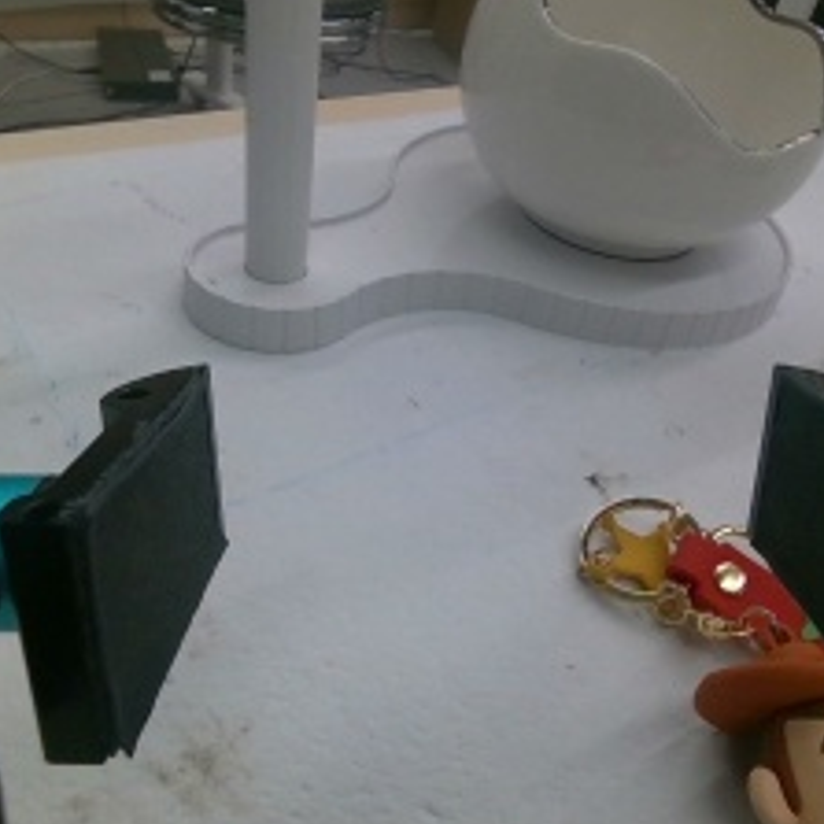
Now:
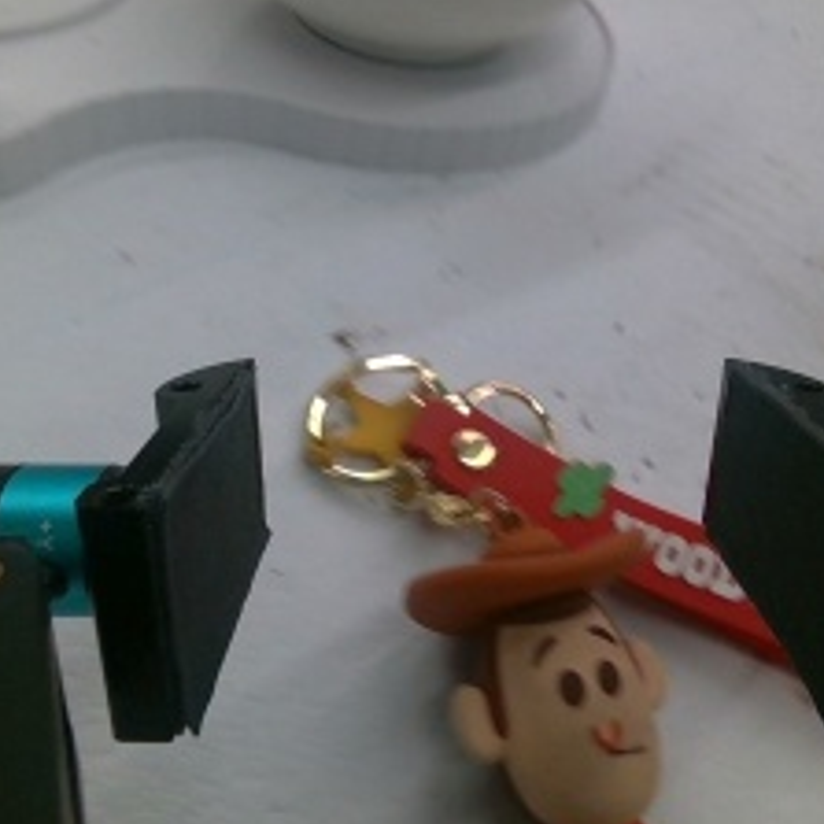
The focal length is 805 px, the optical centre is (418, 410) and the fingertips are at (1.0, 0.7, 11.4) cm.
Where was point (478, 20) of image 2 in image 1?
[674, 223]
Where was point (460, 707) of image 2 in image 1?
[756, 784]
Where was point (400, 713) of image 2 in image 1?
[688, 793]
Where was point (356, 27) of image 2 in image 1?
[578, 225]
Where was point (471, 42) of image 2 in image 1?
[671, 242]
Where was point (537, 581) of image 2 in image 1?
[821, 683]
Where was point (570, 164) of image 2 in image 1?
[761, 347]
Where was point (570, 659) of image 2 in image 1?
out of view
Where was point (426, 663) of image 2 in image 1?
[705, 753]
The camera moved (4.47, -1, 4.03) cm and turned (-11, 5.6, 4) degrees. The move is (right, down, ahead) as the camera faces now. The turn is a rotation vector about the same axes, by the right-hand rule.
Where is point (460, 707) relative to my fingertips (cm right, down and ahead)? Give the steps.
Same point in image 1: (756, 784)
Lens distortion: small
With the camera's turn undone = (756, 784) rotated by (11, -5.6, -4) degrees = (667, 581)
Parallax in x = 667 - 460 = 207 px
Pixels from centre = 667 - 418 = 249 px
Depth = (focal length · move right - pixels from centre · move ahead) / parallax = (805 · 4.47 - 249 · 4.03) / 207 = (3598.35 - 1003.47) / 207 = 2594.88 / 207 = 12.5 cm
Right of the camera = (x - centre x) · depth / focal length = (460 - 418) · 12.5 / 805 = 0.7 cm
Down from the camera = (y - centre y) · depth / focal length = (707 - 410) · 12.5 / 805 = 4.6 cm
Offset = (right, down, depth) - fingertips = (0.7, 4.6, 12.5) - (1.0, 0.7, 11.4) = (-0.3, 3.9, 1.1) cm
Between the fingers? no
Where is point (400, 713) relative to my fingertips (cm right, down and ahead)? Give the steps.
Same point in image 1: (688, 793)
Lens distortion: small
With the camera's turn undone = (688, 793) rotated by (11, -5.6, -4) degrees = (607, 595)
Parallax in x = 607 - 400 = 207 px
Pixels from centre = 607 - 418 = 189 px
Depth = (focal length · move right - pixels from centre · move ahead) / parallax = (805 · 4.47 - 189 · 4.03) / 207 = (3598.35 - 761.67) / 207 = 2836.68 / 207 = 13.7 cm
Right of the camera = (x - centre x) · depth / focal length = (400 - 418) · 13.7 / 805 = -0.3 cm
Down from the camera = (y - centre y) · depth / focal length = (713 - 410) · 13.7 / 805 = 5.2 cm
Offset = (right, down, depth) - fingertips = (-0.3, 5.2, 13.7) - (1.0, 0.7, 11.4) = (-1.3, 4.5, 2.3) cm
Between the fingers? no
